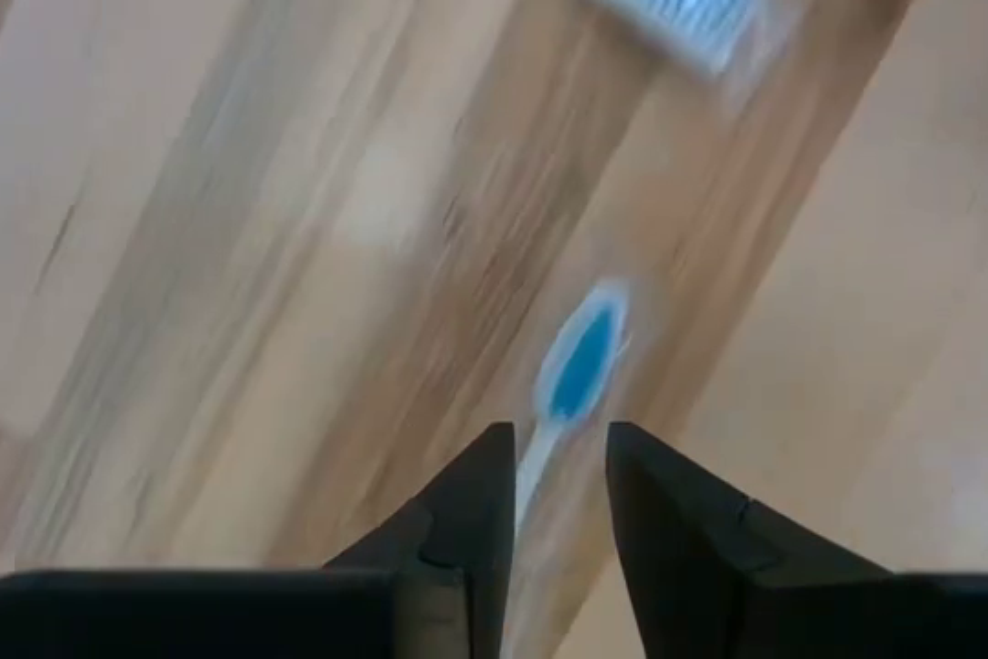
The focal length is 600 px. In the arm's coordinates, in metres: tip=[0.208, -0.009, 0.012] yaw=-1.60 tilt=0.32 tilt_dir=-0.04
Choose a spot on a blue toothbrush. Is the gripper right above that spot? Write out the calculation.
Blue toothbrush: at (580, 363)
Going straight down, the gripper lands at: (561, 416)
Gap right in the image ≈ 0.004 m
Gap up in the image ≈ 0.012 m
Image right, in the arm's axes = (cos(yaw), sin(yaw)) = (cos(-1.60), sin(-1.60)) = (-0.029, -1.000)
Image up, in the arm's axes = (-sin(yaw), cos(yaw)) = (1.000, -0.029)
Move = gap right × image right + gap up × image up = 0.004 × (-0.029, -1.000) + 0.012 × (1.000, -0.029) = (0.012, -0.004) m
Goal = tip + move = (0.208, -0.009) + (0.012, -0.004) = (0.220, -0.013) m
Length of the move = √(0.012² + (-0.004)²) = 0.013 m
Lined up (within 0.02 m)? 0.013 < 0.02, so yes
